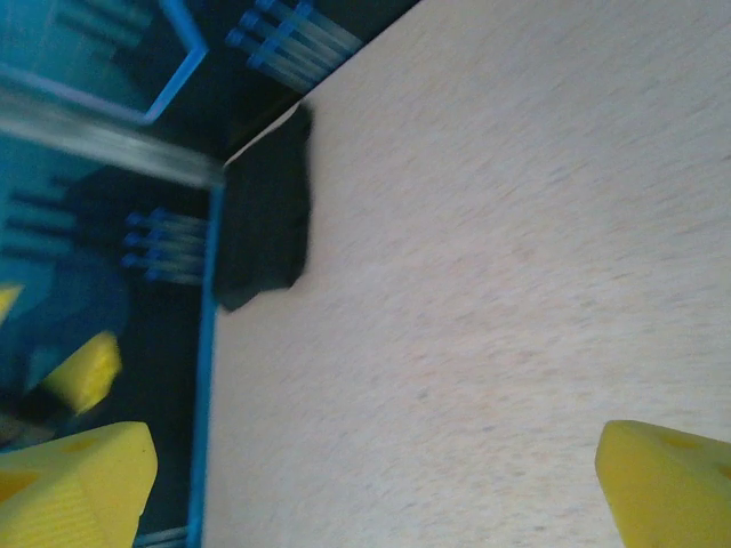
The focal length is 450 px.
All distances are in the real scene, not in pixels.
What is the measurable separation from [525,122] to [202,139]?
1.978 feet

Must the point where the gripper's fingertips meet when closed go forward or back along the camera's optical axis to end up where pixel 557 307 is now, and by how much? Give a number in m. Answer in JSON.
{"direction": "forward", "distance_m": 0.231}

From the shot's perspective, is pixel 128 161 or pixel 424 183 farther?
pixel 128 161

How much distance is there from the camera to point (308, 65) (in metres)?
0.598

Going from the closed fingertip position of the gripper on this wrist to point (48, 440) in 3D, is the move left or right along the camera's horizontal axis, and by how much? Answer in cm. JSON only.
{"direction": "left", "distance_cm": 25.9}

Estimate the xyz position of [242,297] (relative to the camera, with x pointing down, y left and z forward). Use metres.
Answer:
(0.028, 0.182, 0.655)

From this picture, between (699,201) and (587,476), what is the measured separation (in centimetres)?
18.8

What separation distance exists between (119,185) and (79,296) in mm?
203

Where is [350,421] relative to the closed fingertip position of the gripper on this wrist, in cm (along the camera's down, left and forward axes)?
(11.6, 1.9, 37.7)

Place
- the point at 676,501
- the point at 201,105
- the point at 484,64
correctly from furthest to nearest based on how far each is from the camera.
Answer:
the point at 201,105 > the point at 484,64 > the point at 676,501

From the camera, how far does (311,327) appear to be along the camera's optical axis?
0.550 m

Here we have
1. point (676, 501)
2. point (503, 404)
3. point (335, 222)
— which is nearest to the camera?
point (676, 501)

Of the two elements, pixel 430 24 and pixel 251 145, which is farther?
pixel 251 145

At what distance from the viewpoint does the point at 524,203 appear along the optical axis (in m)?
0.357

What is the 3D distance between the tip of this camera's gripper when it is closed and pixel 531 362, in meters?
0.270

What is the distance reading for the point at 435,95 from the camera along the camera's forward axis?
17.75 inches

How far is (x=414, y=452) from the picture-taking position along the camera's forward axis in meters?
0.402

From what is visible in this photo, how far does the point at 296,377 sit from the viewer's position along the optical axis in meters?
0.557

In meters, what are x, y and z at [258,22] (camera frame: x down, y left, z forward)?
(-0.305, 0.129, 0.528)

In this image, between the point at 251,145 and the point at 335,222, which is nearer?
the point at 335,222

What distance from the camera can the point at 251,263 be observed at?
614mm

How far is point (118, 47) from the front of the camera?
0.570 metres

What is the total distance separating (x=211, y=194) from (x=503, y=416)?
0.731 m

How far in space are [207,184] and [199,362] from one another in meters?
0.341

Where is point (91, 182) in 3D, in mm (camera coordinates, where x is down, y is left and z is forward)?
(-162, 461, 742)

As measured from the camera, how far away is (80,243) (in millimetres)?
717

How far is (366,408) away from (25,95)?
0.685 m
